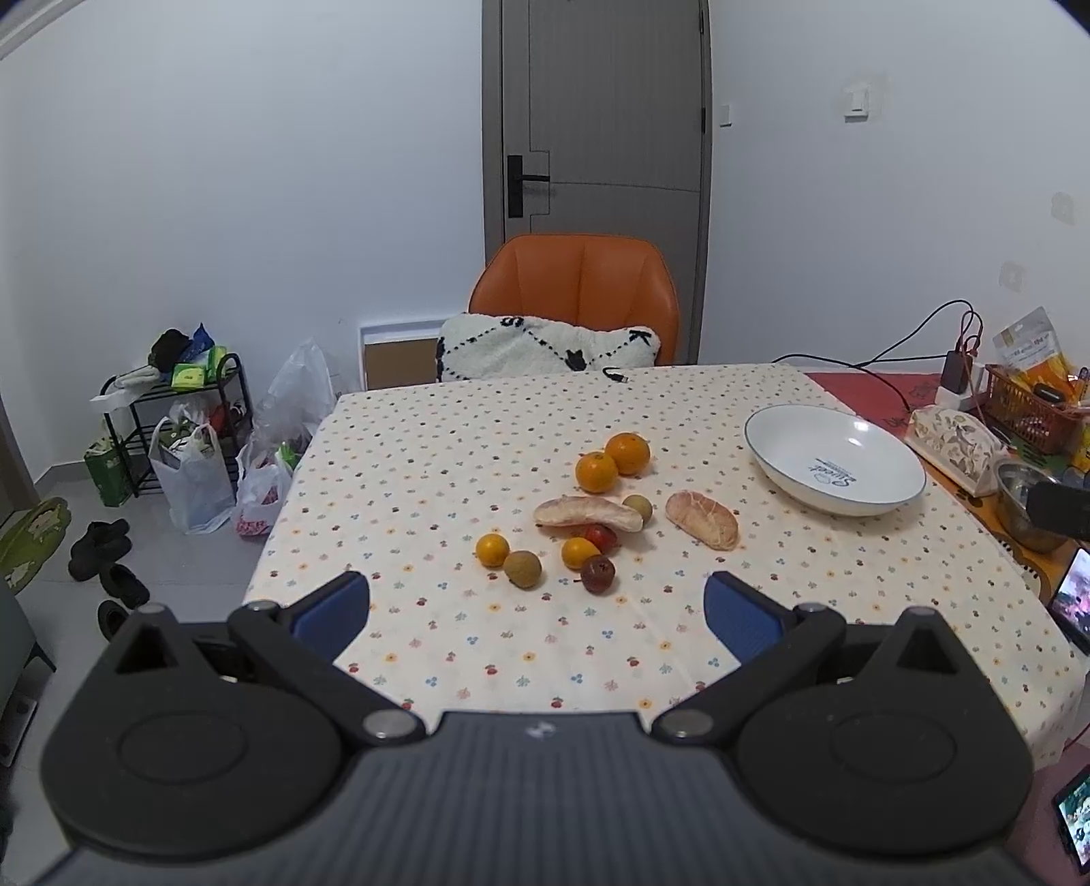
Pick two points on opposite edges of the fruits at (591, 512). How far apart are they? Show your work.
Real size ≈ 8.8 cm
Edges: (535, 510), (640, 515)
Size in pixels = sqrt((640 - 535)^2 + (515 - 510)^2) = 105 px
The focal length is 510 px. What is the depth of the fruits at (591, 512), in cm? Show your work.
Depth = focal length * real size / size in pixels = 510 * 8.8 / 105 = 42.7 cm
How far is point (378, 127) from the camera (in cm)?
147.3
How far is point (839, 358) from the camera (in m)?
1.247
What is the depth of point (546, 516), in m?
0.411
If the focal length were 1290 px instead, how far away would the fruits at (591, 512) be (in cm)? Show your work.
Depth = focal length * real size / size in pixels = 1290 * 8.8 / 105 = 108.1 cm
